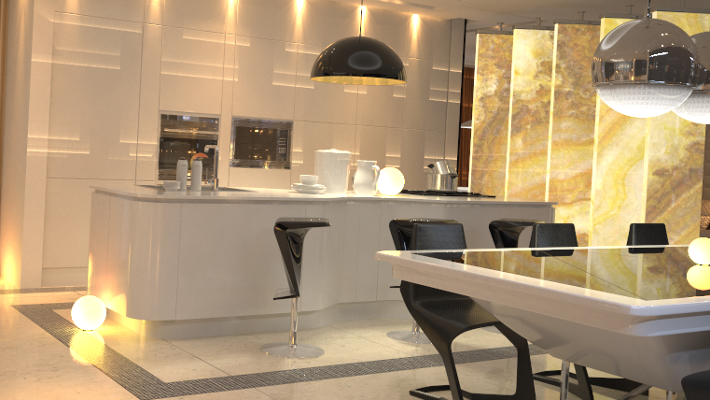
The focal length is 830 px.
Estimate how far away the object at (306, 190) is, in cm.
601.2
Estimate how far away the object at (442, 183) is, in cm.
691.6
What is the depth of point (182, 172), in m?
5.386
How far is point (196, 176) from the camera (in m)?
5.439
